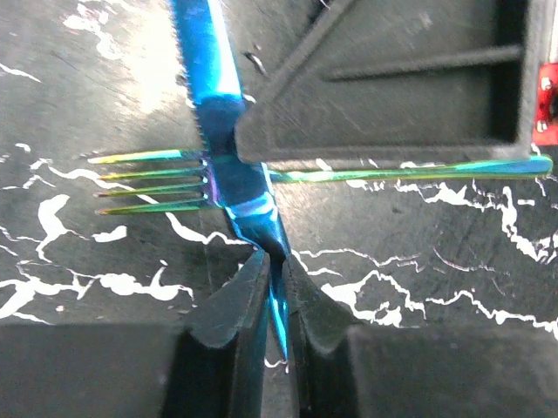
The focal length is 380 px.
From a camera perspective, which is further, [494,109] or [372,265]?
[372,265]

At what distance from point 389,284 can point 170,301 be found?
0.328 feet

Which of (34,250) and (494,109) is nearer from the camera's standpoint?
(494,109)

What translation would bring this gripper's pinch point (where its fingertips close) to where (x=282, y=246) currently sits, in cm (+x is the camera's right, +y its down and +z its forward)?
(0.3, -0.4, 0.5)

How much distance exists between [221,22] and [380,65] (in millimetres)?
67

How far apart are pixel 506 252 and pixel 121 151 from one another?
7.58 inches

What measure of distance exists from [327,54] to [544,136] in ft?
0.197

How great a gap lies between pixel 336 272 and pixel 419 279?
0.046m

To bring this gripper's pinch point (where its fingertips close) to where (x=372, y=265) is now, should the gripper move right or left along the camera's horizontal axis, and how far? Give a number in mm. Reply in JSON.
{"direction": "right", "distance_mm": 45}

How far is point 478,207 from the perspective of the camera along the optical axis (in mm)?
186

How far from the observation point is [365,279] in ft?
0.572

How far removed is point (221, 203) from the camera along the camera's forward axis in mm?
146

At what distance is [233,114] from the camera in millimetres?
140

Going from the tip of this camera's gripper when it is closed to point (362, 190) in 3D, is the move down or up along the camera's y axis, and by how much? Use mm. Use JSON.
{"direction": "up", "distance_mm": 27}

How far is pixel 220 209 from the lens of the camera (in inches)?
5.90

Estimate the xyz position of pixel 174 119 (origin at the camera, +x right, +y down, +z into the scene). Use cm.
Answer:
(-3.8, -3.3, 13.9)

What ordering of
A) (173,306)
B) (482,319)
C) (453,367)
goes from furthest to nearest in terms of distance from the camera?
(482,319) → (173,306) → (453,367)

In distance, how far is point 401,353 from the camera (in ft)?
0.114

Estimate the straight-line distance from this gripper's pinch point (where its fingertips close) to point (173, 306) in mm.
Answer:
45

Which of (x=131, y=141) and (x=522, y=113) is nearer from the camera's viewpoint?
(x=522, y=113)

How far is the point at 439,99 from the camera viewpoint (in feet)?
0.329

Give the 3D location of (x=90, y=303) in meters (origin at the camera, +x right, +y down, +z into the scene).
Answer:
(-0.071, 0.036, 0.142)

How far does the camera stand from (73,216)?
0.135 m

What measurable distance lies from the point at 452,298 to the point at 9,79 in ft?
0.687

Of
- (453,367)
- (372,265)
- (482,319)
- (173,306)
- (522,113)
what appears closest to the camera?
(453,367)

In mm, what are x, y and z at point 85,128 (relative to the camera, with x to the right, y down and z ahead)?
(-68, -28, 131)

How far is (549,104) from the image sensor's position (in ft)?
0.299
